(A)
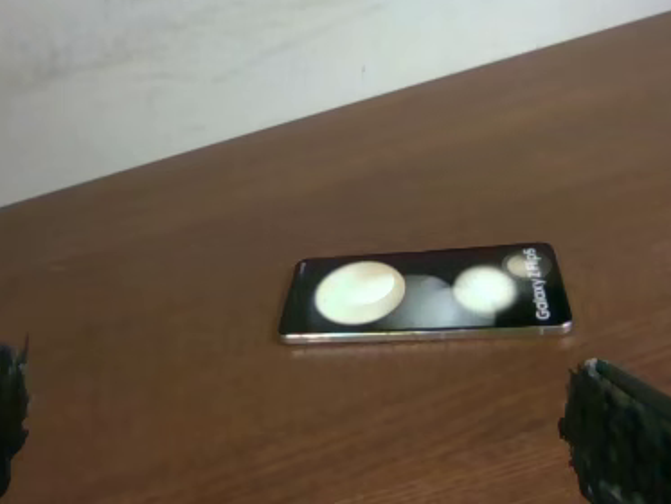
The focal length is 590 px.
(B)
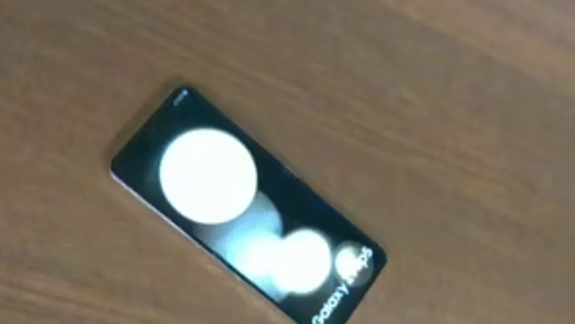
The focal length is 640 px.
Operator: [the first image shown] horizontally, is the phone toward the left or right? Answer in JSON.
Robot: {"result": "right"}
